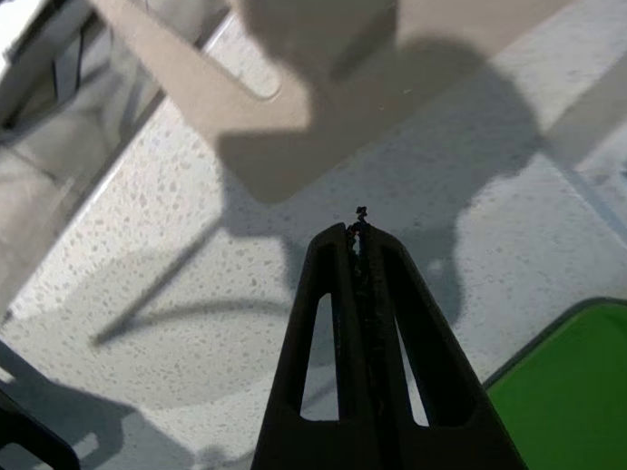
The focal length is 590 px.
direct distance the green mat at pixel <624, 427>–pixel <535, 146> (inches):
10.6
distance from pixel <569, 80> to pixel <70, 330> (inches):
12.0
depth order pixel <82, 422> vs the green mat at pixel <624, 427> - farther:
green mat at pixel <624, 427>
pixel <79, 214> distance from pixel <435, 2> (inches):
8.0
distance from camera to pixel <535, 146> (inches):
12.8
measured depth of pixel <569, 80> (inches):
12.2
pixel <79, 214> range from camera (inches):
11.9
